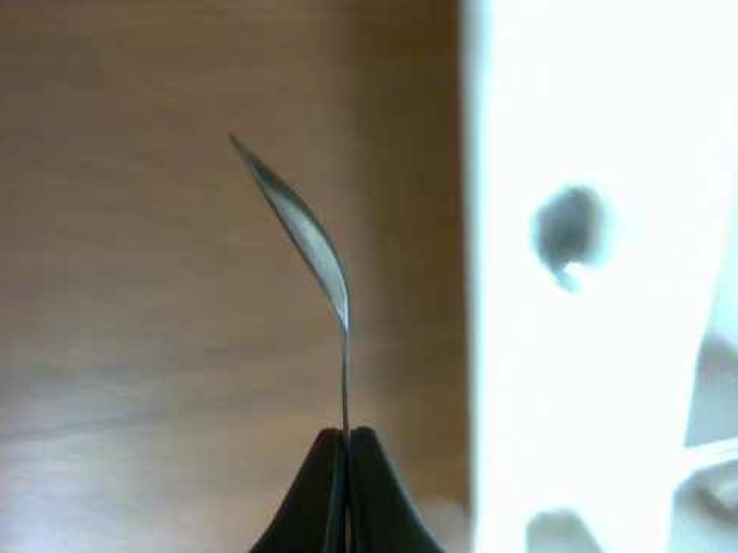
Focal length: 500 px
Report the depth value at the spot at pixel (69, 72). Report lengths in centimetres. Estimated at 17.8 cm.
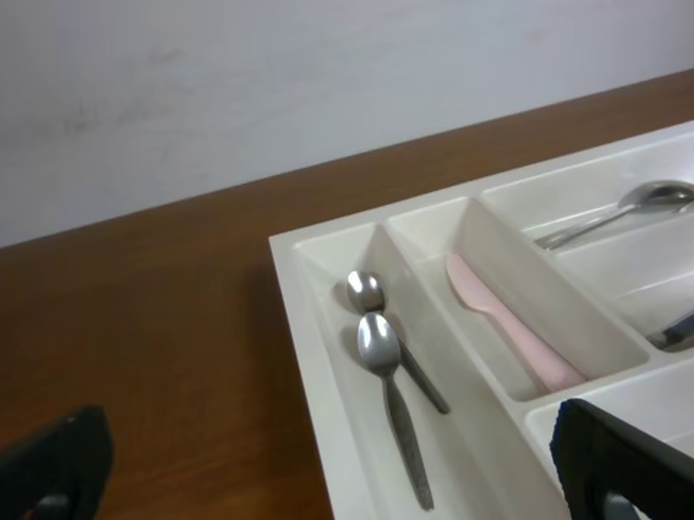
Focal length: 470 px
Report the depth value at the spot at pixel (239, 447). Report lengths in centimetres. Estimated at 28.6 cm.
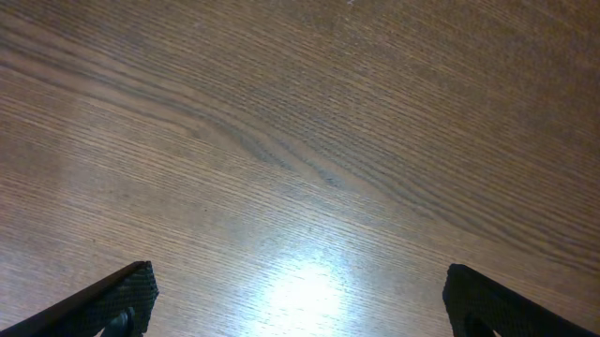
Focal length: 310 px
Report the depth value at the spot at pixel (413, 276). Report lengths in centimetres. Estimated at 23.3 cm.
